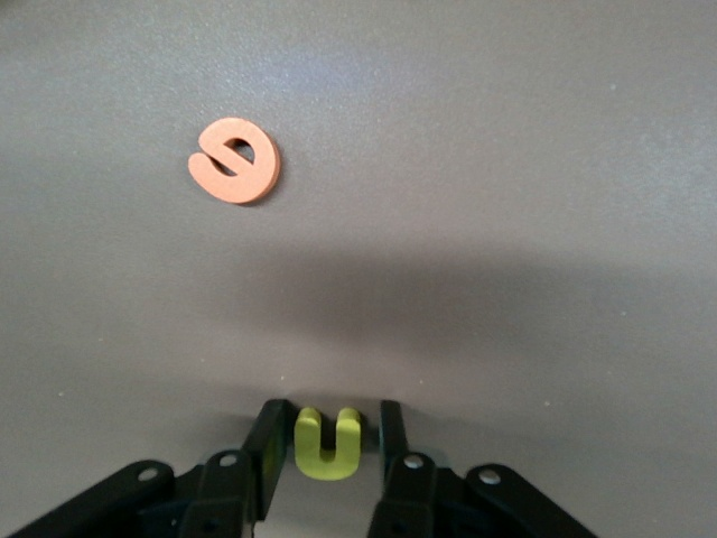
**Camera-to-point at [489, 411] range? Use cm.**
15.6 centimetres.

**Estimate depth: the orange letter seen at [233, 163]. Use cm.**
13.4 centimetres.

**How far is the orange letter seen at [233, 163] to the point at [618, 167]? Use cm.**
12.4 centimetres.

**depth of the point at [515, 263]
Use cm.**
14.7 centimetres.

